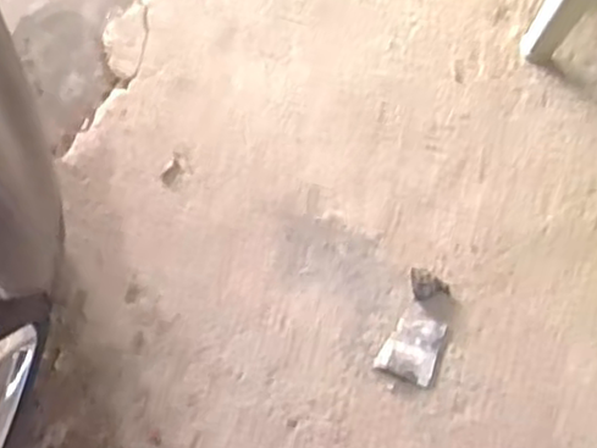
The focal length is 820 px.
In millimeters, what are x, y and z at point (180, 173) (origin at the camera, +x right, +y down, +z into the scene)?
(-208, -88, 1418)

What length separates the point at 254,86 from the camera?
4.982 feet

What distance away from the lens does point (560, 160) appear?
1.51m

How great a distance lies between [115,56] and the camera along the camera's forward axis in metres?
1.54

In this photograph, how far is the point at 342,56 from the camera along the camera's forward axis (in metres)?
1.57

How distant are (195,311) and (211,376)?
0.11 m

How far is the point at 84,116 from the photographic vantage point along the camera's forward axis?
4.912 ft

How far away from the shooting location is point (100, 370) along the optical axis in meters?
1.26

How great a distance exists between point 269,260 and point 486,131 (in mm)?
479

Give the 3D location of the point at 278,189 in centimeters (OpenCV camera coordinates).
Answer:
(-3.6, -6.0, 142.9)

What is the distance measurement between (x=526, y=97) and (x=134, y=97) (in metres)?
0.73

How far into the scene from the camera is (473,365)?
1.33 metres

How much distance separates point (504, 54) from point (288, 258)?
1.987 ft

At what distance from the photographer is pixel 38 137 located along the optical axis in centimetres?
84.6

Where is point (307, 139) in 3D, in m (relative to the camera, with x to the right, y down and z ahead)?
(0.014, -0.153, 1.486)

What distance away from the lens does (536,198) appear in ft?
4.83

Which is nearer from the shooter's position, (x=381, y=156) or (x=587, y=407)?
(x=587, y=407)

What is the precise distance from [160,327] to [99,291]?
0.12 metres

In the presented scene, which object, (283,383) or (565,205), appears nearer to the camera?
(283,383)

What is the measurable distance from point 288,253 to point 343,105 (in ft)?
1.07

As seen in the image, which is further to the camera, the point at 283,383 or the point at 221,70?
the point at 221,70
